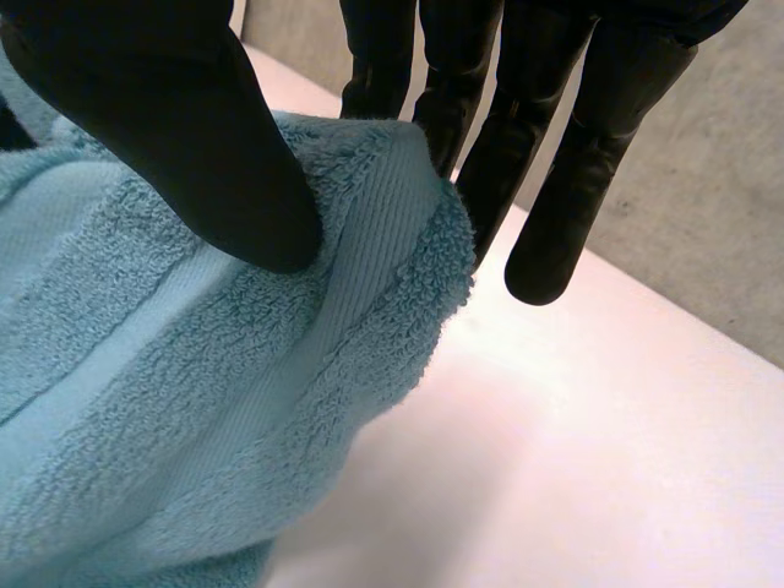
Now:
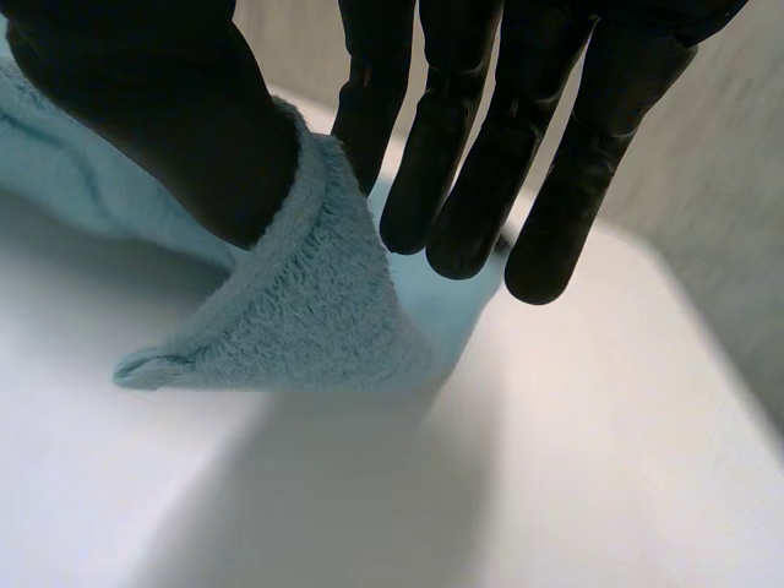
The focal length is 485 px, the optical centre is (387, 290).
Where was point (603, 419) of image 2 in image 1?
out of view
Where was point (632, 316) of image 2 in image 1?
out of view
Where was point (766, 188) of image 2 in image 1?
out of view
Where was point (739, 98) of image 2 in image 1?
out of view
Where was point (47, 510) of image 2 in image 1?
out of view
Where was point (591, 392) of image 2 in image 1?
out of view
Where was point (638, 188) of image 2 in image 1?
out of view
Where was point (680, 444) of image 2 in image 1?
out of view
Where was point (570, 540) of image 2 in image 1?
out of view
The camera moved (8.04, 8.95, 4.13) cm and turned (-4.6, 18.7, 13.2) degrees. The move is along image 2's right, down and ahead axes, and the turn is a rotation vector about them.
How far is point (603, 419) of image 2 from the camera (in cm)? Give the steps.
In image 1: out of view, so can't triangulate
Depth by eye ≈ 28.3 cm
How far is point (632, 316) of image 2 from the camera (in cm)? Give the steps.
In image 1: out of view, so can't triangulate
Depth by eye ≈ 43.1 cm
